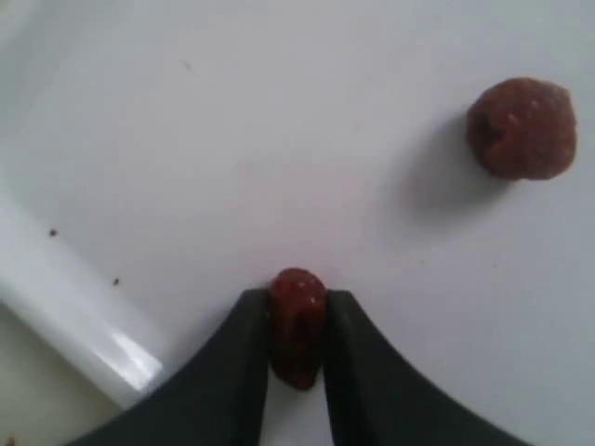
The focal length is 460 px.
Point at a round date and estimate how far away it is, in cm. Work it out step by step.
Pixel: (520, 128)
Edges: (521, 77), (521, 178)
Apparent span = 178 − 77 = 101 px
Actual span ≈ 2.4 cm
Distance from the camera = focal length × actual span ÷ apparent span = 460 × 2.4 ÷ 101 = 10.9 cm
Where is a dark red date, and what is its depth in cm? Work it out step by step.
Pixel: (297, 324)
Edges: (297, 268), (297, 388)
Apparent span = 388 − 268 = 120 px
Actual span ≈ 2.9 cm
Distance from the camera = focal length × actual span ÷ apparent span = 460 × 2.9 ÷ 120 = 11.1 cm
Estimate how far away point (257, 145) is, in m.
0.12
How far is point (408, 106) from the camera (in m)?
0.12
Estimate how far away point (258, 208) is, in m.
0.13
